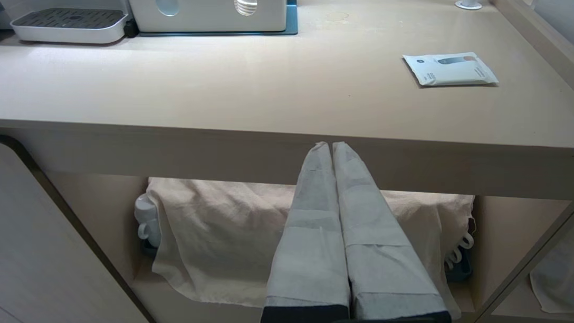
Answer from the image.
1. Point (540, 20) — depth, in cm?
It's about 63.1 centimetres away.
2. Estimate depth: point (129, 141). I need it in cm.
The camera is 47.3 centimetres from point (129, 141).
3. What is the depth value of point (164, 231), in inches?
Somewhere near 31.2 inches.
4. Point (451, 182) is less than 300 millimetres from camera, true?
Nope
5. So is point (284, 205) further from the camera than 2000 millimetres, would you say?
Nope
